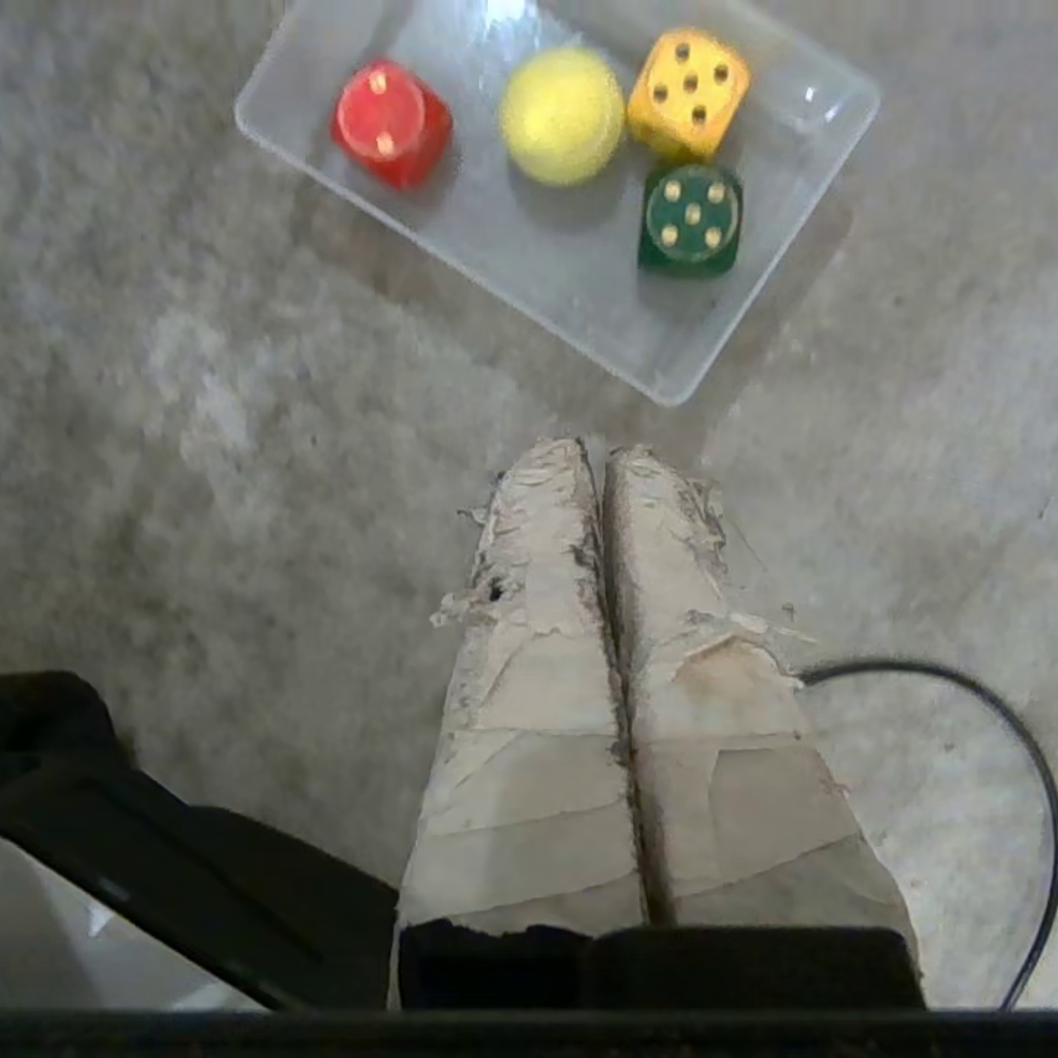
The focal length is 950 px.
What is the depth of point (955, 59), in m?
0.51
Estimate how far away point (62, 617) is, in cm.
58.6
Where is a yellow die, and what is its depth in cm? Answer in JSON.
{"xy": [691, 85], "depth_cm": 47.3}
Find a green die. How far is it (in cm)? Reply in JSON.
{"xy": [691, 196], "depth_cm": 47.5}
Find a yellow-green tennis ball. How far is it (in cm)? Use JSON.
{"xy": [560, 108], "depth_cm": 47.1}
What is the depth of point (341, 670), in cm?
57.5
